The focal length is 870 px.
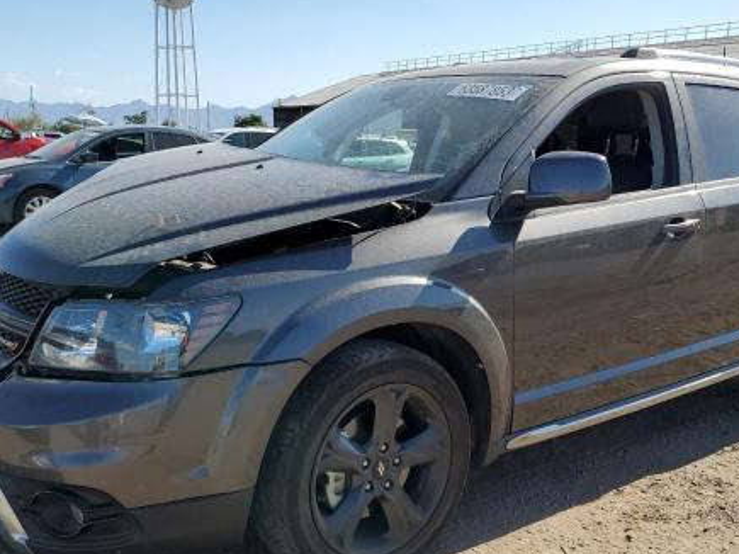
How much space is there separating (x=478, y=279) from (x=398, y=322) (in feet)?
1.26

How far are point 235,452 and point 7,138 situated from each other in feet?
58.5

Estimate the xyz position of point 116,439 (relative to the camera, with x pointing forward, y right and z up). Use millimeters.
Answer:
(2463, -711, -457)

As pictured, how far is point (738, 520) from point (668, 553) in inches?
18.1

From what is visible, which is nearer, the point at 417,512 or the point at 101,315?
the point at 101,315

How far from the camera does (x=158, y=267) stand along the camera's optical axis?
260 centimetres

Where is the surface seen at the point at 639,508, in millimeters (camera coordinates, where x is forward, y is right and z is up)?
(3583, 1137, -976)

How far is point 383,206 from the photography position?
3.01 m

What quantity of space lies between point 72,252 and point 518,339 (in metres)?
1.57

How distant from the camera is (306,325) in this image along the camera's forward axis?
266 cm

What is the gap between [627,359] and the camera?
3.62 metres

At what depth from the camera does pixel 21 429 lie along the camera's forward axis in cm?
249

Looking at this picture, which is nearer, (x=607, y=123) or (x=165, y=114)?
(x=607, y=123)

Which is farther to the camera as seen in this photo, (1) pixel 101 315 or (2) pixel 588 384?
(2) pixel 588 384

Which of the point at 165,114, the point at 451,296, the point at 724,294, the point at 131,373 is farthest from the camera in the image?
the point at 165,114

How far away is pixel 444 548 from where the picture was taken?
3247mm

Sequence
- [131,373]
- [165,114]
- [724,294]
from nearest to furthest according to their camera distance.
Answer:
[131,373] → [724,294] → [165,114]

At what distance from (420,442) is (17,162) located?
10334 mm

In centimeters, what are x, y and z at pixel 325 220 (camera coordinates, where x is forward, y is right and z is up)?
(286, -14, 18)

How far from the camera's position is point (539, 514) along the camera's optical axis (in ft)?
11.6

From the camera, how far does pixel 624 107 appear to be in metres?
3.96

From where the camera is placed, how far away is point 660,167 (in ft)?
12.8

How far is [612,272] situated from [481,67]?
3.84ft
